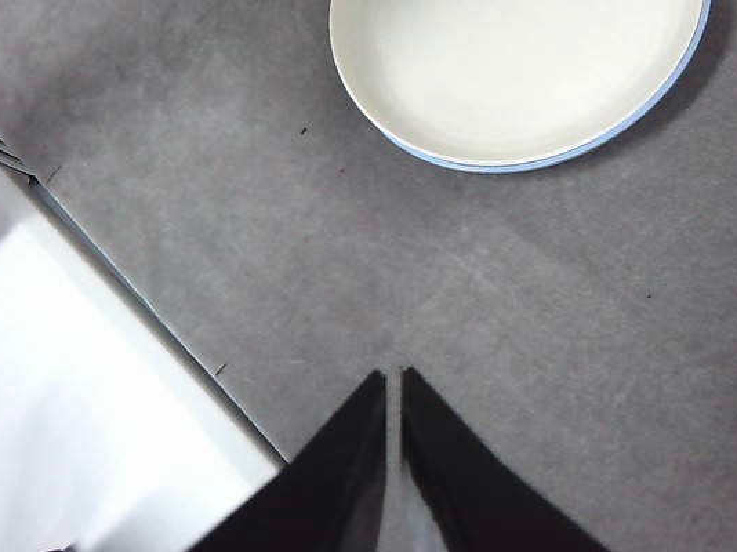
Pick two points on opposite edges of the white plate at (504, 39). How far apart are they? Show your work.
Actual size ≈ 19.7 cm
Edges: (331, 42), (697, 42)
Apparent size = 697 − 331 = 366 px
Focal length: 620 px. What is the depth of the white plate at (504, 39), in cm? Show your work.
Depth = focal length × actual size ÷ apparent size = 620 × 19.7 ÷ 366 = 33.4 cm
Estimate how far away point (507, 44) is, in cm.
35.9
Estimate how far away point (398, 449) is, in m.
0.324
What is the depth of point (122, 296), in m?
0.415
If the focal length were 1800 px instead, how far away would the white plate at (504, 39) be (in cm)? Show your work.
Depth = focal length × actual size ÷ apparent size = 1800 × 19.7 ÷ 366 = 96.9 cm
